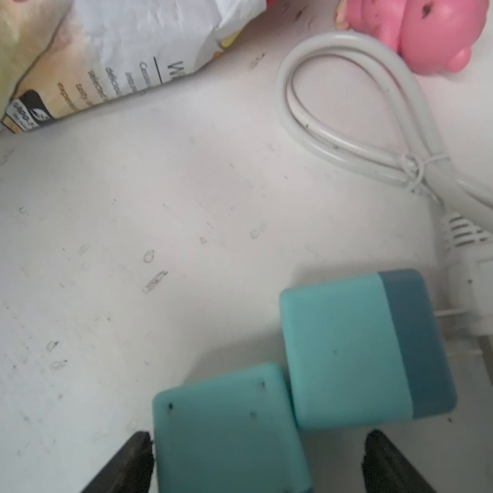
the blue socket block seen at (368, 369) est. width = 4.5 cm
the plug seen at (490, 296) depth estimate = 10.8 cm
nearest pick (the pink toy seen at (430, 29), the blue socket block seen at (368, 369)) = the blue socket block
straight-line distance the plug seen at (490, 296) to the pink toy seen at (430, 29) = 10.6 cm
